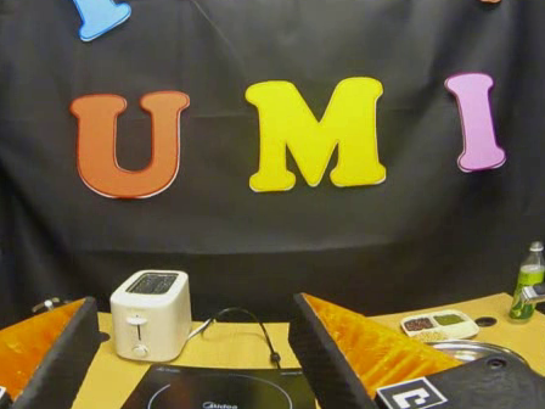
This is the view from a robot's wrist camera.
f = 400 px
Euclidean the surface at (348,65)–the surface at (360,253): 50.2 centimeters
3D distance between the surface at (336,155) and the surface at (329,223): 17.7 centimeters
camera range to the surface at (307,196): 88.4 centimeters
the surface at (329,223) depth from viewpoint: 89.2 centimeters
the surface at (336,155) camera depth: 88.1 centimeters
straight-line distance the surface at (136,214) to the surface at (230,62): 46.1 centimeters
